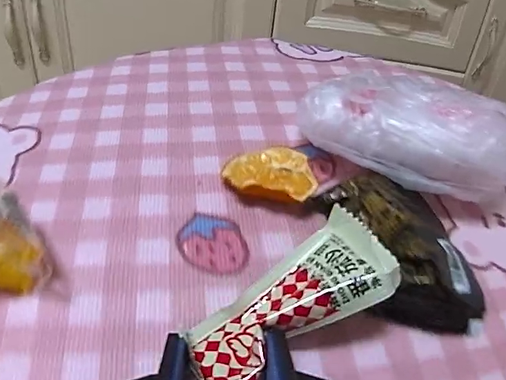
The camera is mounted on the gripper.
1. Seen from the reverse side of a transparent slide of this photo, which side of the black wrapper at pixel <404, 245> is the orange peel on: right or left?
right
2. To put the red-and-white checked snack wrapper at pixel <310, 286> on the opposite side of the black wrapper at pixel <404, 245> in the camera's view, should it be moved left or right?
right
